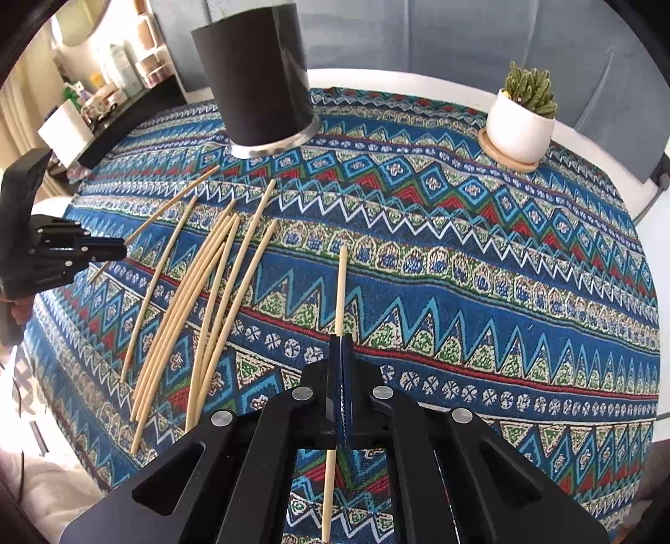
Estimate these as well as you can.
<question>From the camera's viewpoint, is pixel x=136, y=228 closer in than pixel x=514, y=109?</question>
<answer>no</answer>
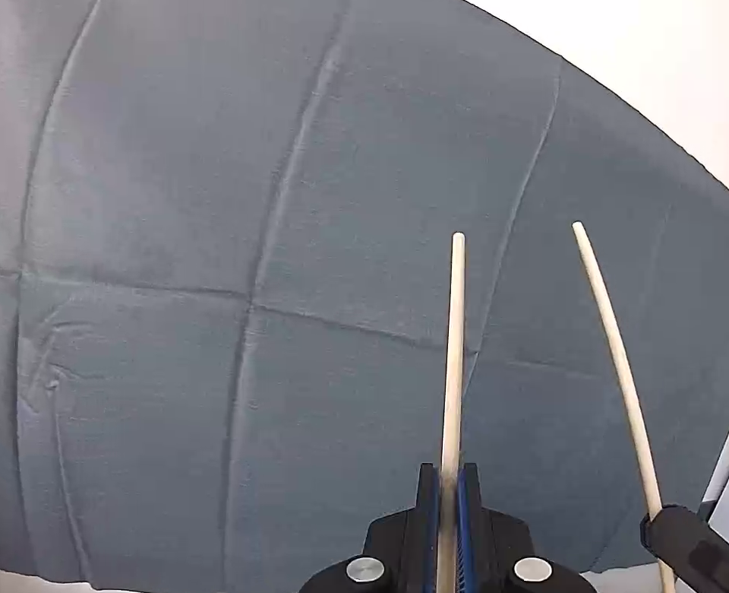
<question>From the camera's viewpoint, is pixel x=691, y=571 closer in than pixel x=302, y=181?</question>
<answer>yes</answer>
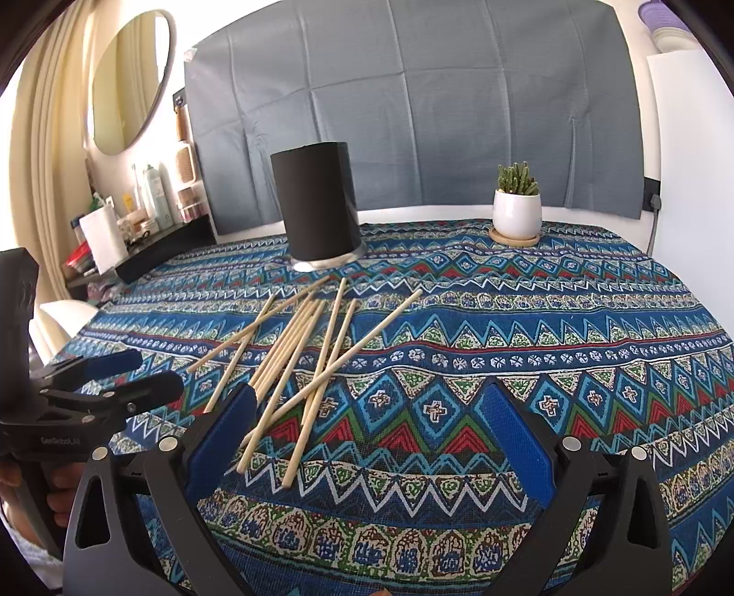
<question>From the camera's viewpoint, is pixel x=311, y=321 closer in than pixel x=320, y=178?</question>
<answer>yes</answer>
